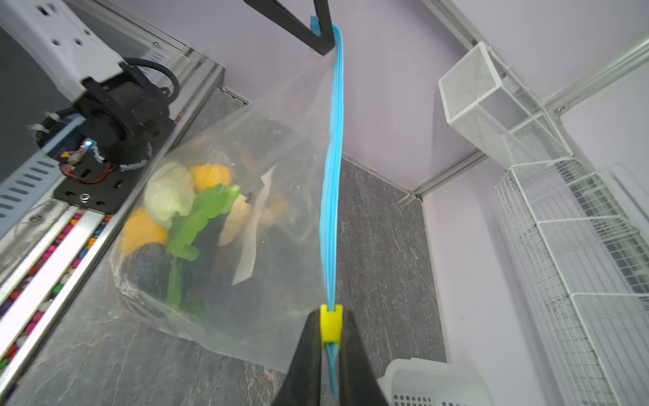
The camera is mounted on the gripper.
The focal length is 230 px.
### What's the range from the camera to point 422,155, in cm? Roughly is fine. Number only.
74

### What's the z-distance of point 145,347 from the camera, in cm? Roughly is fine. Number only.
30

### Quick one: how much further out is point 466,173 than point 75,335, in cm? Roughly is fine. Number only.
46

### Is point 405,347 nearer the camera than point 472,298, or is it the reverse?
point 405,347

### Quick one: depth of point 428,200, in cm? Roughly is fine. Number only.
81

